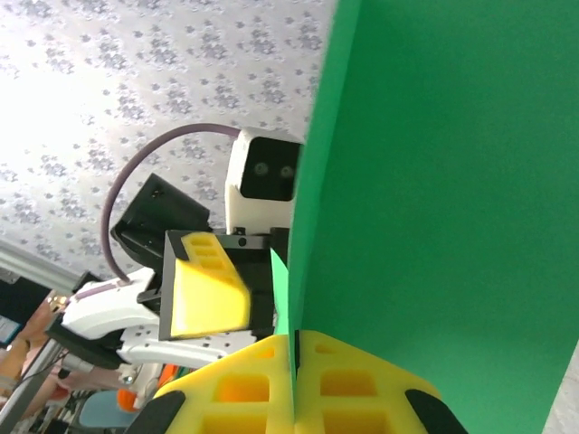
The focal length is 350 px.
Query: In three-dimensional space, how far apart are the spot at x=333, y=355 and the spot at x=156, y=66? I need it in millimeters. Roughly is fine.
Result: The segment joining the spot at x=333, y=355 and the spot at x=156, y=66 has a length of 662 mm.
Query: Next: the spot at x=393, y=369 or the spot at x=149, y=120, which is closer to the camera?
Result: Out of the spot at x=393, y=369 and the spot at x=149, y=120, closest to the camera is the spot at x=393, y=369.
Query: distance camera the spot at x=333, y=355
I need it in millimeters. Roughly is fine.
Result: The distance between the lens and the spot at x=333, y=355 is 77 mm.
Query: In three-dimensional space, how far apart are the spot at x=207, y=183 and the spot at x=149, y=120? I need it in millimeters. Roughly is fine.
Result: Straight-line distance, the spot at x=207, y=183 to the spot at x=149, y=120: 155 mm.
